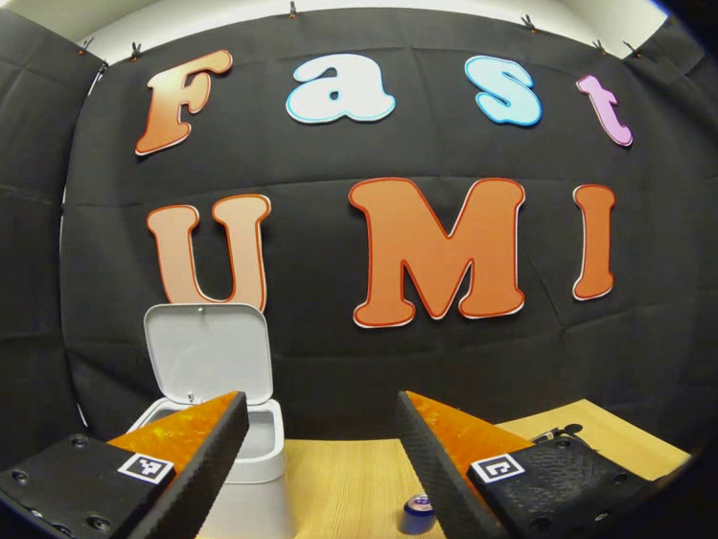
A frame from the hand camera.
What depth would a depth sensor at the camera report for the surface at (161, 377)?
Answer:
The z-distance from the camera to the surface at (161, 377) is 425 millimeters.
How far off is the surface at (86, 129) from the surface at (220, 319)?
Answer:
In the real scene, the surface at (220, 319) and the surface at (86, 129) are separated by 830 millimeters, point to point.
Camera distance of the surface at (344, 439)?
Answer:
From the look of it, the surface at (344, 439) is 700 millimeters from the camera.
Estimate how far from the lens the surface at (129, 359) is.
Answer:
The estimated depth of the surface at (129, 359) from the camera is 608 millimeters.
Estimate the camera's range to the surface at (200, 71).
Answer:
The surface at (200, 71) is at a depth of 606 millimeters.
